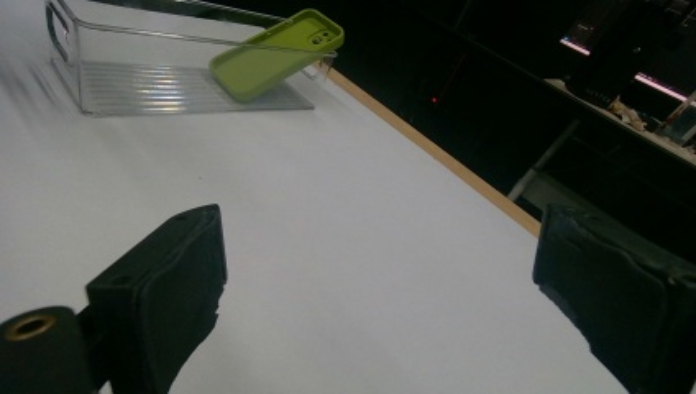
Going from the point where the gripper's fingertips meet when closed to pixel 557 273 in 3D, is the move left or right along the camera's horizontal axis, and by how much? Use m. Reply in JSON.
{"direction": "right", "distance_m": 0.040}

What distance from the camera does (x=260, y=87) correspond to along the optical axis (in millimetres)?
382

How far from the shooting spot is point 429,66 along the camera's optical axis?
1660mm

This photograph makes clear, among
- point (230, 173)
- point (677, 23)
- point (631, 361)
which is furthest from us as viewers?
point (677, 23)

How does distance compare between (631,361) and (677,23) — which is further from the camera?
(677,23)

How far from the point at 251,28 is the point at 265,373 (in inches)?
15.97

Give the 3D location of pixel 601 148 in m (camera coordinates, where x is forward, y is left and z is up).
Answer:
(1.534, -1.101, 0.209)

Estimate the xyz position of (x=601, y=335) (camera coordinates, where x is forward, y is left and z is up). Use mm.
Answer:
(71, -51, -28)

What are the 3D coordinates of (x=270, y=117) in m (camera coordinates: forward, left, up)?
(0.395, 0.085, 0.088)

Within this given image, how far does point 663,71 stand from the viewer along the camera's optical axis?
48.06 inches

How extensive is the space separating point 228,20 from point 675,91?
1.50 m

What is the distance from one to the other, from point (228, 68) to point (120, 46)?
0.10m

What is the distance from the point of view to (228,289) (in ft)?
0.70

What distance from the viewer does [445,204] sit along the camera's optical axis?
39.4cm

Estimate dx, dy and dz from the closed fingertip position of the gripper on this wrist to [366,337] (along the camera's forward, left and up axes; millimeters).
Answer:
(112, -3, -82)

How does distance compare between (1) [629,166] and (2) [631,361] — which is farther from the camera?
(1) [629,166]

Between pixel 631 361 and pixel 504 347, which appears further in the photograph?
pixel 504 347

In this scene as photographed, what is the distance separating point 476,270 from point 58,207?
12.46 inches

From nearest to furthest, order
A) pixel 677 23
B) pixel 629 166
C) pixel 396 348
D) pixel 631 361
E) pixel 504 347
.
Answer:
pixel 631 361, pixel 396 348, pixel 504 347, pixel 677 23, pixel 629 166

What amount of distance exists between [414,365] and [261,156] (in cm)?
21.6

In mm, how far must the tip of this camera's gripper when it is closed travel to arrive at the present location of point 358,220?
201

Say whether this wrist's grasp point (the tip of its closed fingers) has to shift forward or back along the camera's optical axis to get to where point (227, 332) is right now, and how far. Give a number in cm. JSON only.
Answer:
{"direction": "forward", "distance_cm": 8.0}

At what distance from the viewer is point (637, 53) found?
983mm

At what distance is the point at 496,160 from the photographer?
5.406 feet

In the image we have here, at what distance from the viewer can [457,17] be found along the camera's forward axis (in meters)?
1.65

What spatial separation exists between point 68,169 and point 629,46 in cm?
127.8

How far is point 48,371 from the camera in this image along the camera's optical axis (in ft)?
0.16
